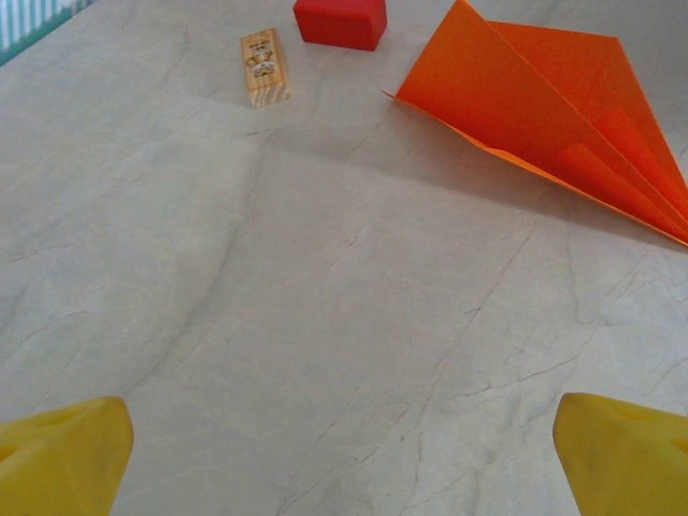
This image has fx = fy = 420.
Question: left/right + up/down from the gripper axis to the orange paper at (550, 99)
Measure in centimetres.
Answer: Move the gripper 11.0 cm right and 5.2 cm up.

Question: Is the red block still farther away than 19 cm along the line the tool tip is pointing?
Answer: Yes

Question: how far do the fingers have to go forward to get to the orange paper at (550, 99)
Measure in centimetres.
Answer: About 16.4 cm, forward only.

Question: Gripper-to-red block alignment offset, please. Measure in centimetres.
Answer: Shift 1.0 cm right and 9.2 cm up.

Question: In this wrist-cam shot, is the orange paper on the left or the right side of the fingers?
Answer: Pretty sure it's right.

